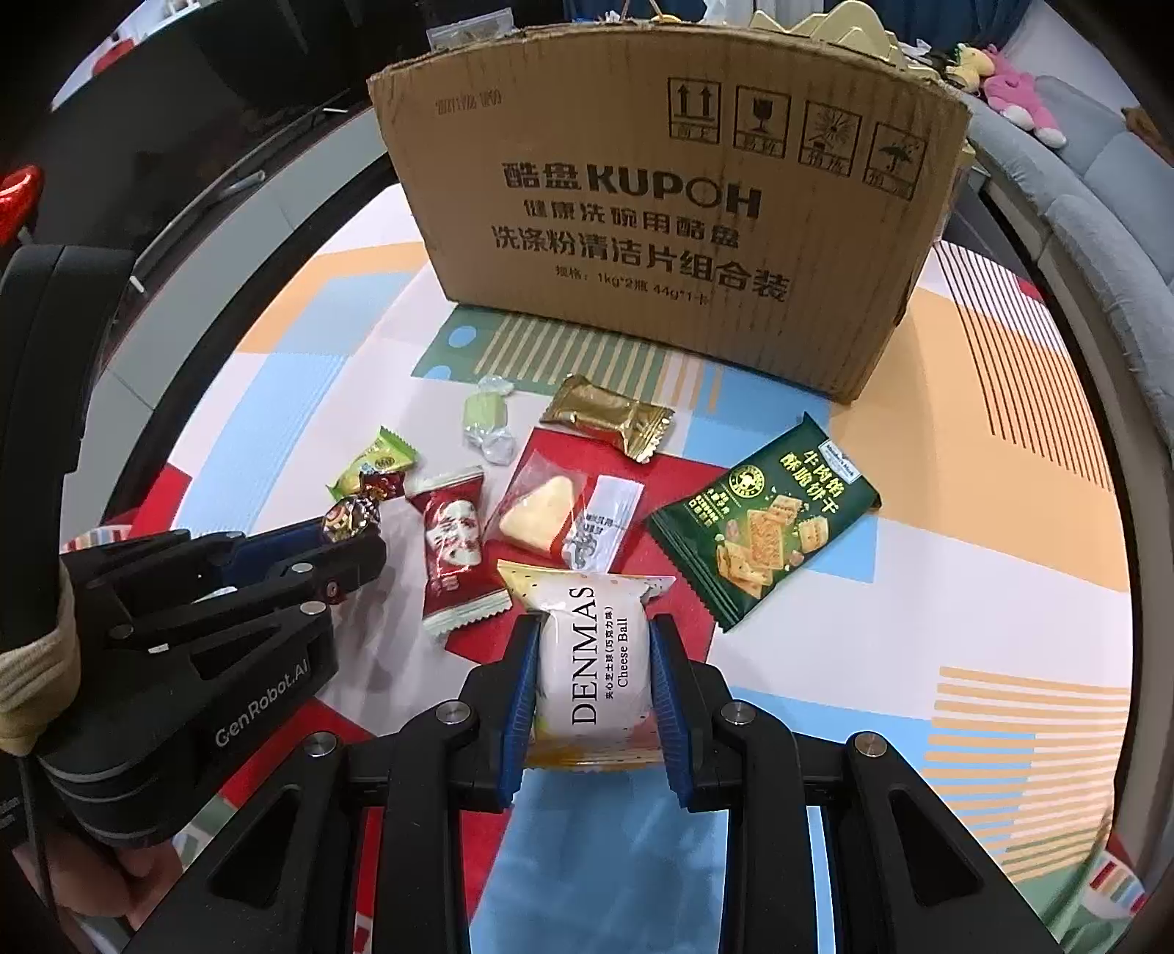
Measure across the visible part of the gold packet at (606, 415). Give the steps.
Physical size: about 2.2 cm
Edges: (597, 439), (616, 393)
Size in pixels = sqrt((616 - 597)^2 + (439 - 393)^2) = 50 px
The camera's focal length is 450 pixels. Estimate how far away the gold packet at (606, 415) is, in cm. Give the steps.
Distance = focal length * physical size / size in pixels = 450 * 2.2 / 50 = 19.8 cm
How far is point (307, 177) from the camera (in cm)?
85.9
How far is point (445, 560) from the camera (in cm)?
16.1
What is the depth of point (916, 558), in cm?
15.7
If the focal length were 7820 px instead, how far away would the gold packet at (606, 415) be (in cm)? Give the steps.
Distance = focal length * physical size / size in pixels = 7820 * 2.2 / 50 = 344.1 cm
